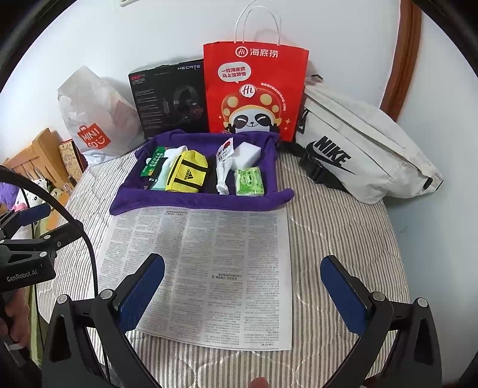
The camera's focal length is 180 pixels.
### Is a finger opening of 12 centimetres too small for the white sponge?
No.

### Moving the white sponge horizontally to reach the white bag at pixel [103, 126]: right or left?
Left.

### For moving the red paper bag at pixel [254, 81] to the purple towel at pixel [131, 195], state the direction in the image: up or down.
Down.

### To get to the white bag at pixel [103, 126] in this view, which way must the yellow pouch slide, left or right?
Left.

### Which side of the image should the purple towel at pixel [131, 195] move toward to become horizontally centred?
Right.

### What 3D move in camera directions (left/right, up/down, forward/back) takes the red paper bag at pixel [254, 81] to the position of the yellow pouch at pixel [186, 175]?
14.5 centimetres left, 21.9 centimetres down, 2.2 centimetres forward.

### Vertically in the frame, which direction is the red paper bag at pixel [254, 81] from the white sponge: down or up?
Up.

